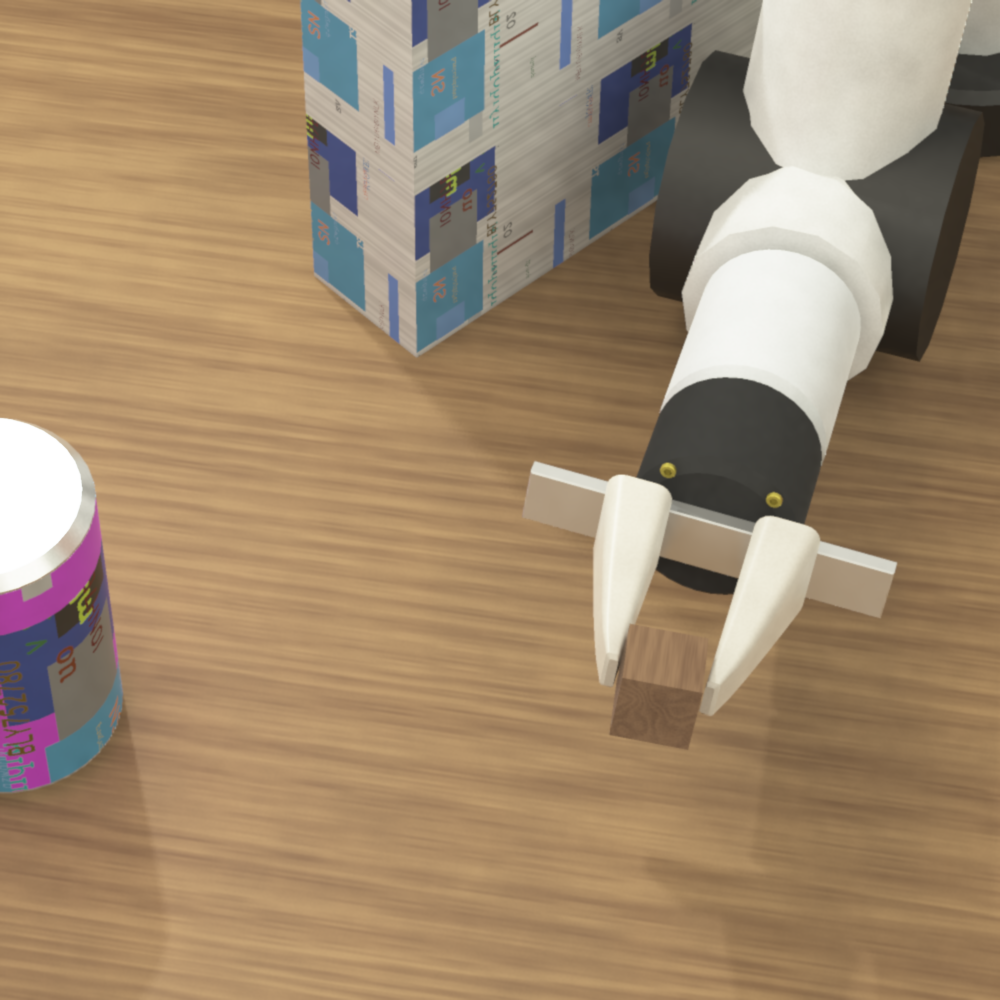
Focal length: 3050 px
Need depth of the cube at pixel (659, 686) from the camera. I need it in centimeters. Reply in plain English.
The range from the camera to the cube at pixel (659, 686) is 89 cm.

Point (84, 938) closer than point (240, 186)?
yes

Depth estimate for point (888, 835), please. I need it in centimeters. Reply in plain English.
The depth of point (888, 835) is 100 cm.

